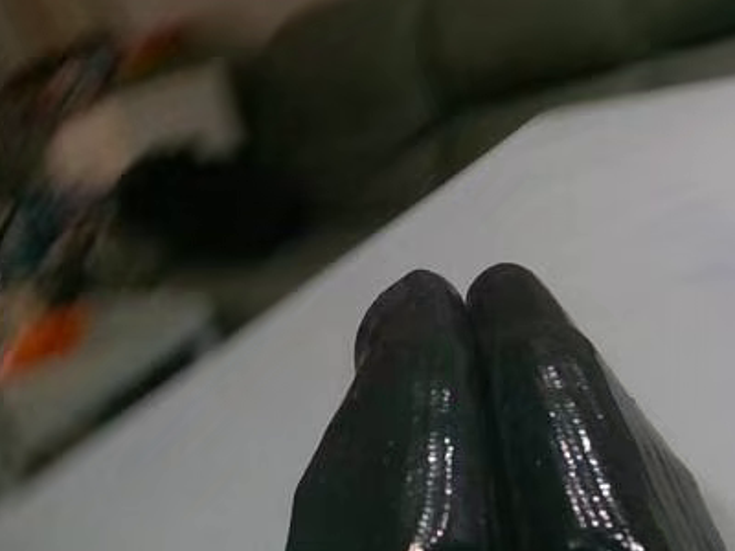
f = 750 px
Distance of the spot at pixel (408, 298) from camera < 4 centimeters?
no
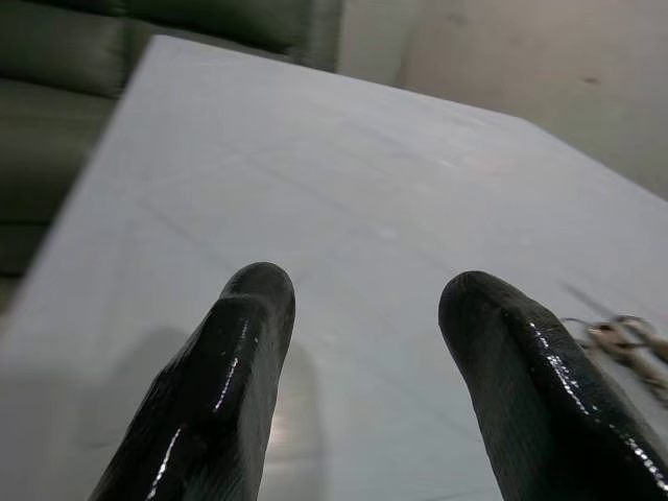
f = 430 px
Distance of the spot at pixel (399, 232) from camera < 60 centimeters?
yes
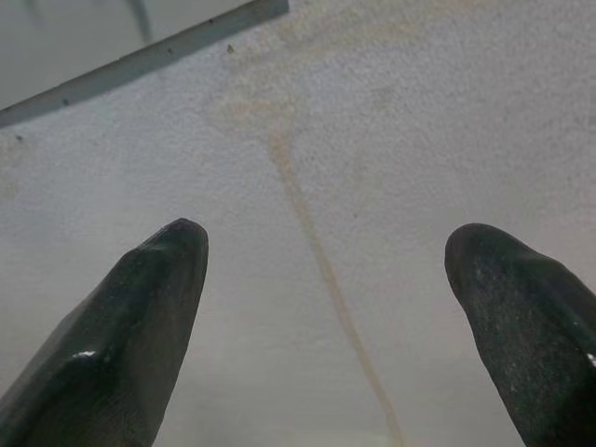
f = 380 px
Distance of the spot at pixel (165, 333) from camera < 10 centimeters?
yes
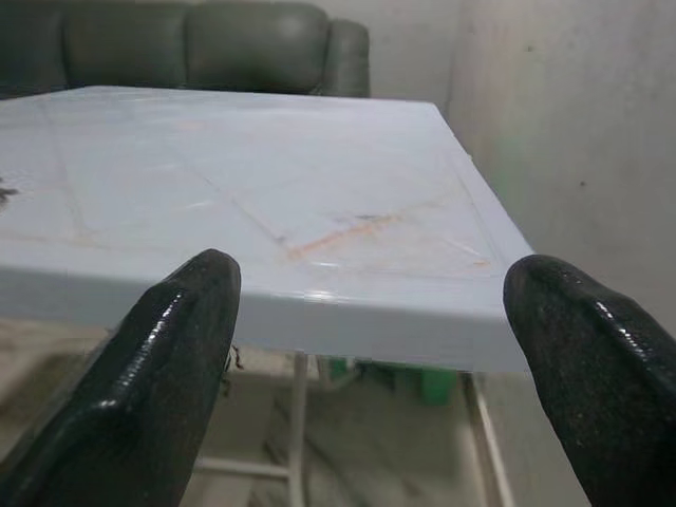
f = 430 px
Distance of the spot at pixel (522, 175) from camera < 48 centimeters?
no
